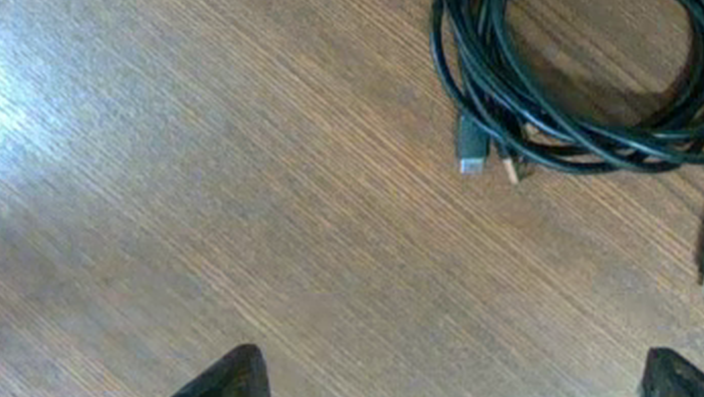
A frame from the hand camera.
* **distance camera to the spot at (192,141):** 13.2 inches
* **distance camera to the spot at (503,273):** 12.1 inches
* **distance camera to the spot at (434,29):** 12.1 inches
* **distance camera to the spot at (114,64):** 13.5 inches
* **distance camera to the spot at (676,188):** 11.5 inches
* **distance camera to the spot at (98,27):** 13.6 inches
